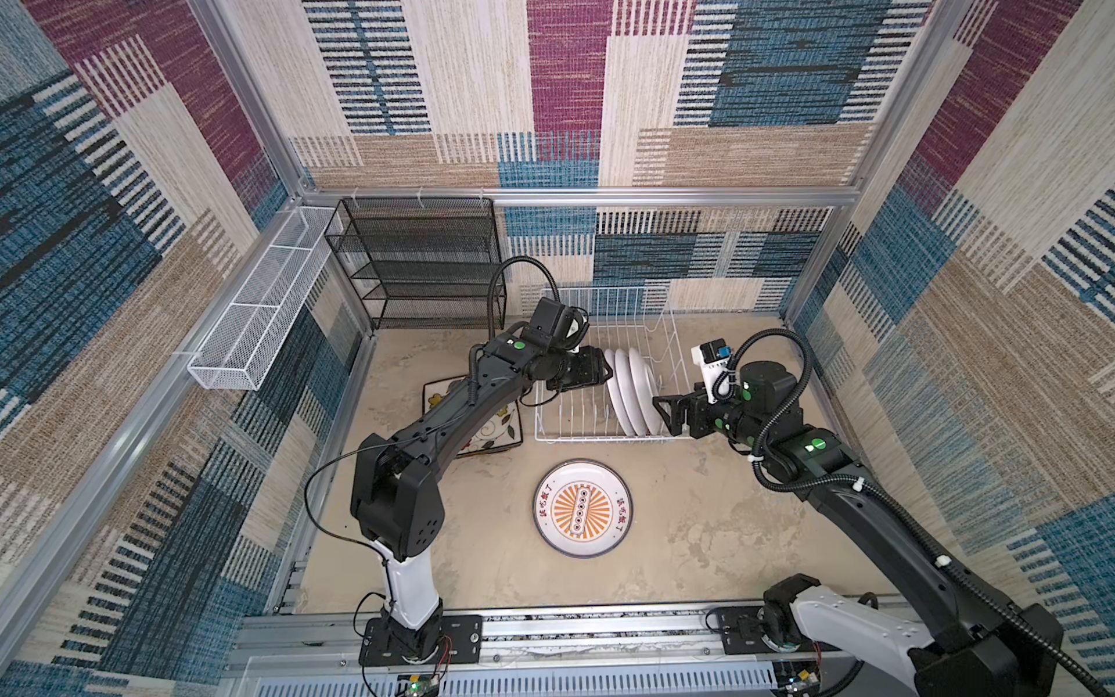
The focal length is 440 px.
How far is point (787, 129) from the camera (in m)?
0.87
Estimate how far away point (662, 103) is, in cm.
82.8
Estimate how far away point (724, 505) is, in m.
0.90
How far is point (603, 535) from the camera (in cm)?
85.3
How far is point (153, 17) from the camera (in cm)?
62.0
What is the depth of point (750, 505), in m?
0.90
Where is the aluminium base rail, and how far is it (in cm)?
(654, 653), 74.2 cm
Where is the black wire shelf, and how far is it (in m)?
(414, 263), 1.113 m
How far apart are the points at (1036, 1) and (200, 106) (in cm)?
123.1
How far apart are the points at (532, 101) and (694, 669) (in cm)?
103.3
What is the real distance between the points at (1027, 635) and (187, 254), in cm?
108.8
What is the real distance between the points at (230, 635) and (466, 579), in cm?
39.5
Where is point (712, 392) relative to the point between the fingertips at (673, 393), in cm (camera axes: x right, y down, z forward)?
3.0, -1.0, -11.2
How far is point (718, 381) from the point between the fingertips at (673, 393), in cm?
12.5
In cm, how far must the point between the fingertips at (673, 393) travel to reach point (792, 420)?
22.7
